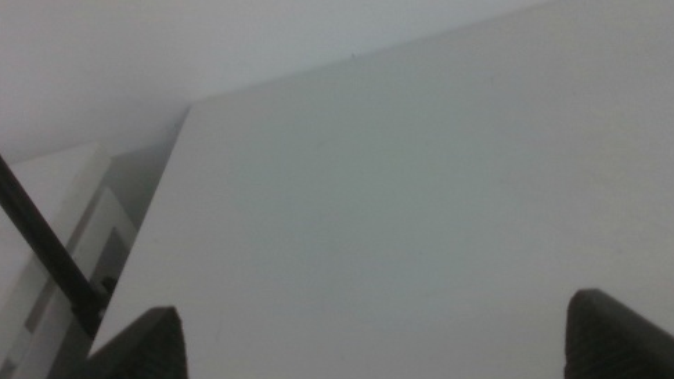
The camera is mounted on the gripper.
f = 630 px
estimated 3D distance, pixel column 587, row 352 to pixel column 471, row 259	250mm
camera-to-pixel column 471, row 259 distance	355mm
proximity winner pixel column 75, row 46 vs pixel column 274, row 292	Pixel column 274, row 292
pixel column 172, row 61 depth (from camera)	649mm
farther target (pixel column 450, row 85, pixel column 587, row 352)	Pixel column 450, row 85
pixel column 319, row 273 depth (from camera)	388mm
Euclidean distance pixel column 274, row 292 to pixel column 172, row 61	352mm
